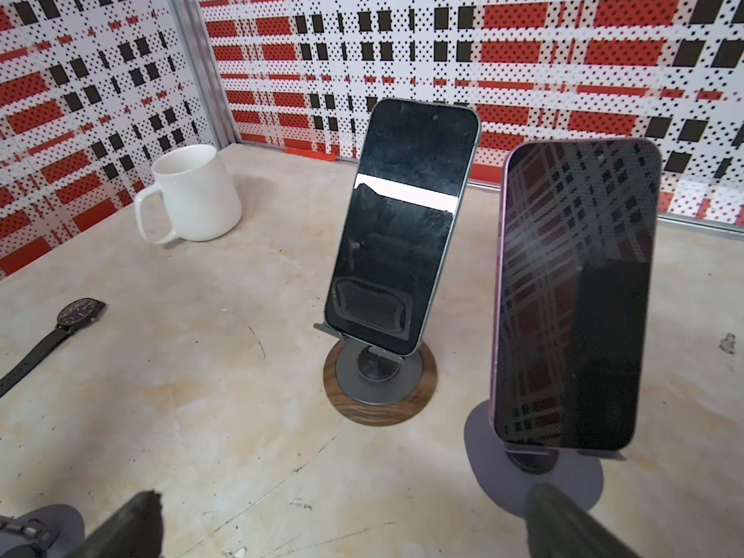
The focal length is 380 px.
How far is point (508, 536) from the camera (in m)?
0.23
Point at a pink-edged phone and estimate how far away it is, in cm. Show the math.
Pixel: (578, 188)
Endpoints: (496, 285), (647, 297)
Size in the image = √((647 - 496)² + (297 - 285)²) = 151 px
Physical size ≈ 7.2 cm
Distance = focal length · physical size / size in the image = 380 · 7.2 / 151 = 18.1 cm
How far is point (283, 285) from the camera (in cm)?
41.5
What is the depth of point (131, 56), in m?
0.60
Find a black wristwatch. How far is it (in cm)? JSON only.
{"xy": [82, 311], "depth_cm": 41.2}
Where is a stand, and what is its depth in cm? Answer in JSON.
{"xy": [511, 470], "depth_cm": 25.0}
